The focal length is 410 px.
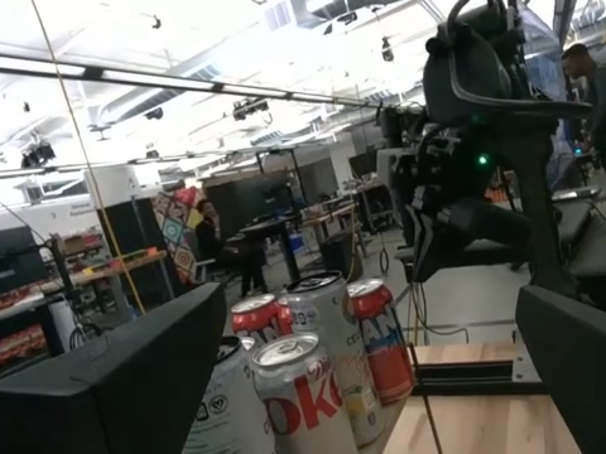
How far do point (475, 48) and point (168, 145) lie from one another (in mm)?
5464

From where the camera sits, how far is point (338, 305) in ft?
1.171

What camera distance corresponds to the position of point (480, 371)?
65.7 centimetres

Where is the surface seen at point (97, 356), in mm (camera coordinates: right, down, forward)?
(-33, 21, 68)

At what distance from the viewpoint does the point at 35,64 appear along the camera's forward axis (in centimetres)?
278.7

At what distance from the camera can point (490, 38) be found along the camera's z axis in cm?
35.4

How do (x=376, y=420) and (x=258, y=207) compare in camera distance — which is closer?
(x=376, y=420)

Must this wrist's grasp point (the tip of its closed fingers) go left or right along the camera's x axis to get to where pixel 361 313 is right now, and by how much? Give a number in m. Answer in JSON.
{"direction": "right", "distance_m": 0.041}

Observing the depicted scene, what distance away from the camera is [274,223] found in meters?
4.614

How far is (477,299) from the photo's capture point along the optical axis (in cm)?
303.1

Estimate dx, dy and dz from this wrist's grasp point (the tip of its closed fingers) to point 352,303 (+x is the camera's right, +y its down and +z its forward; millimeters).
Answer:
(32, 58, 305)

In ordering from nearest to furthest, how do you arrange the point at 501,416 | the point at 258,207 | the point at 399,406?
the point at 399,406 → the point at 501,416 → the point at 258,207

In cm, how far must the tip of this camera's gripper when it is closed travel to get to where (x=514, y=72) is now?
33.0

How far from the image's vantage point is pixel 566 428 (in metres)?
0.496

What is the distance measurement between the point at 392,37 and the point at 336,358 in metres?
5.209

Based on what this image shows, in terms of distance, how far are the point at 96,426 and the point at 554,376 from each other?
9.0 cm

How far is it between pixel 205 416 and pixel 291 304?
0.460ft

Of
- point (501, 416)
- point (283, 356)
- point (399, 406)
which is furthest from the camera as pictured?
point (501, 416)

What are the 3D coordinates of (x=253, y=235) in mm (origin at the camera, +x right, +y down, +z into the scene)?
(-543, 93, 4603)

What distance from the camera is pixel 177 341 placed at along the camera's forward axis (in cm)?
8.3

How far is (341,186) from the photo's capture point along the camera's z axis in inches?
204.30

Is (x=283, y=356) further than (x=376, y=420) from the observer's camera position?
No

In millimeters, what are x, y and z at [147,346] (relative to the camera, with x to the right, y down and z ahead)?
(-27, 21, 73)

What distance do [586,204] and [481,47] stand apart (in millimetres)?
1007

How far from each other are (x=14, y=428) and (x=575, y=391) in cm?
9.6

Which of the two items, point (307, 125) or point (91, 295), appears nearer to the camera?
point (91, 295)

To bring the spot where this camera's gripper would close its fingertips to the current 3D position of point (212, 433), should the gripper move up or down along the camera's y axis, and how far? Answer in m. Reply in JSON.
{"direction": "down", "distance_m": 0.099}
